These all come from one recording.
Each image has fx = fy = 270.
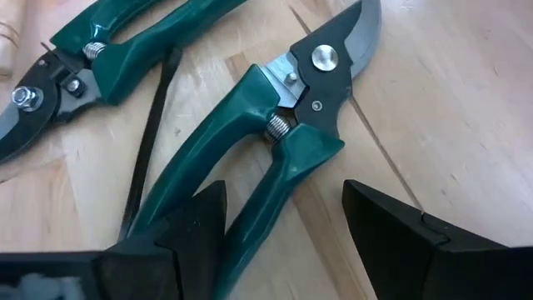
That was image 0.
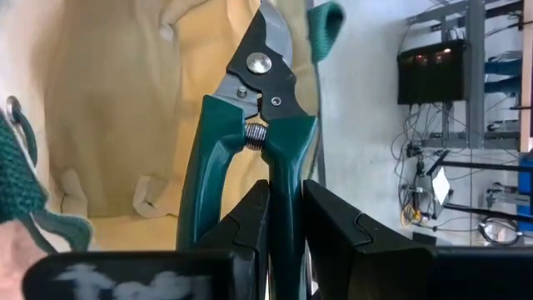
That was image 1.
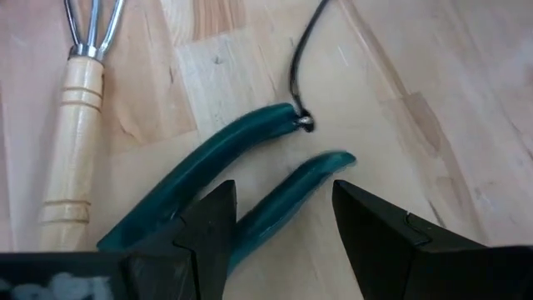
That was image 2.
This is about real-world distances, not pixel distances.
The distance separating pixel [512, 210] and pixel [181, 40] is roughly 17.5 cm.
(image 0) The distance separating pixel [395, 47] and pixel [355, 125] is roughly 4.6 cm.
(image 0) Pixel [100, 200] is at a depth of 12.1 cm.
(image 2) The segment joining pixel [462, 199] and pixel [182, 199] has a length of 12.1 cm.
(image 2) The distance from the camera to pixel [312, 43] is 14.1 cm.
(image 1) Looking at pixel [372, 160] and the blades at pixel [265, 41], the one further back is pixel [372, 160].
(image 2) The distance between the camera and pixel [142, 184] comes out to 11.9 cm.
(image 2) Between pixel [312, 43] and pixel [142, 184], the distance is 10.7 cm.
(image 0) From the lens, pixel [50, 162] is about 12.8 cm away.
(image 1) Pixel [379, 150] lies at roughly 222.1 cm from the camera.
